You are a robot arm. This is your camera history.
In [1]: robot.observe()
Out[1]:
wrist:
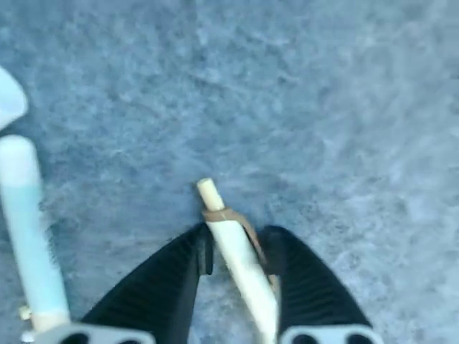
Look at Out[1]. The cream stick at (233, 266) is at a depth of 11.7cm.
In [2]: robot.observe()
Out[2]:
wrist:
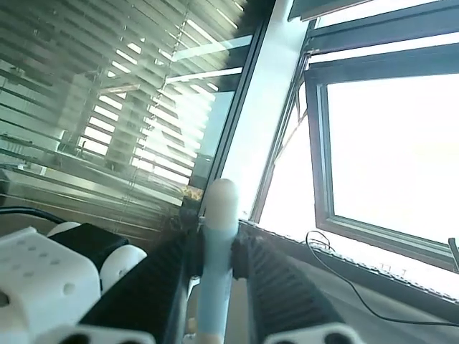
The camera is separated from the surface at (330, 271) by 46.4cm.
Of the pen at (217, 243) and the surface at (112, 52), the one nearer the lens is the pen at (217, 243).
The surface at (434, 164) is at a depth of 70.9cm.
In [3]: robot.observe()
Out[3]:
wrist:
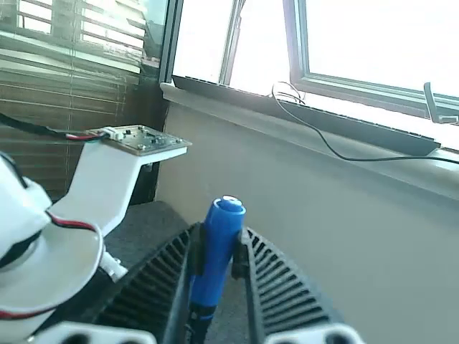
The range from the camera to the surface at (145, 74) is 64.1cm.
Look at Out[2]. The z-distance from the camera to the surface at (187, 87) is 69.8cm.
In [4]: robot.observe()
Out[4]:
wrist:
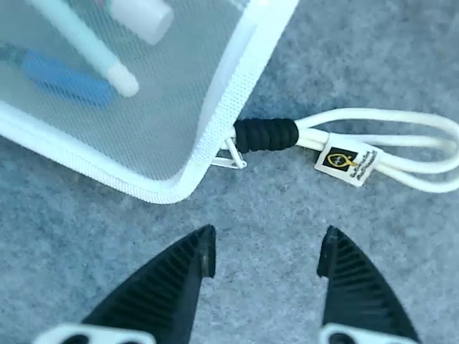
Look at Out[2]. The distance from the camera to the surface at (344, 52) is 78.8cm.
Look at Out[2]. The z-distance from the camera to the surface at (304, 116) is 86.4cm.
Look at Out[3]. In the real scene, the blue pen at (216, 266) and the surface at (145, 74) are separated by 59.1cm, point to point.
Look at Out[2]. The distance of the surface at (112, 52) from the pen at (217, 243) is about 58.3cm.
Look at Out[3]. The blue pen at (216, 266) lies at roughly 12.7cm from the camera.
